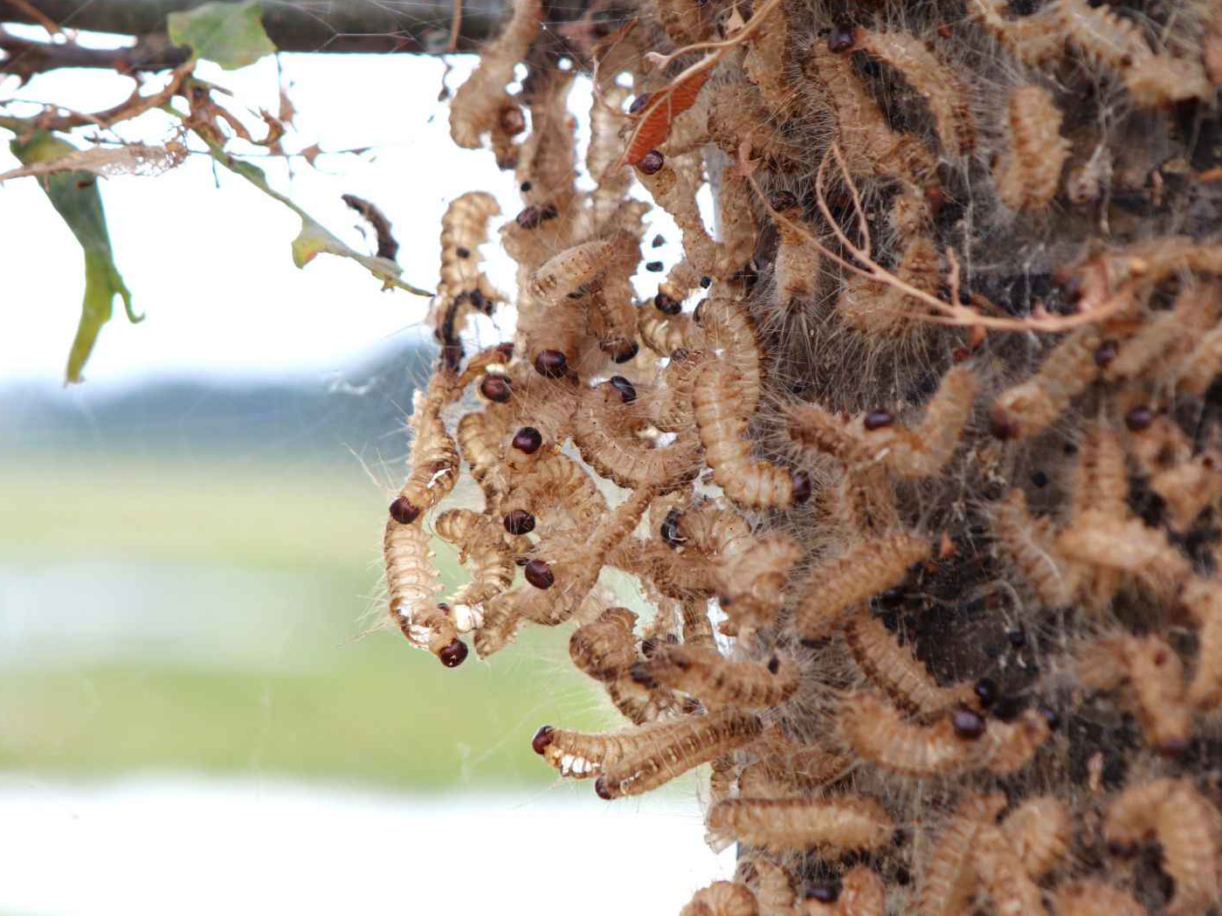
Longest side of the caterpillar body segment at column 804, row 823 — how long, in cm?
2.1 cm.
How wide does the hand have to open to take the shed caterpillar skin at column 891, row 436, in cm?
0.7 cm.
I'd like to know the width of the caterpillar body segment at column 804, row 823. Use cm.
0.6 cm.
